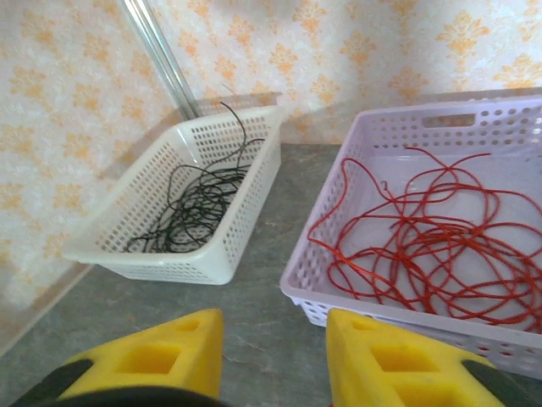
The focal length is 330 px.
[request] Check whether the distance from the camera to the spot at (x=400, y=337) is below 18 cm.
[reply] yep
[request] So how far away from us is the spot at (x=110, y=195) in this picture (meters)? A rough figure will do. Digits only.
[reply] 0.54
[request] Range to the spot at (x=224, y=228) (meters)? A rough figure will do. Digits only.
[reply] 0.37
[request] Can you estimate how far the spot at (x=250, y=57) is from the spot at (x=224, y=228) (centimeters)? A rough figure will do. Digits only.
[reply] 40
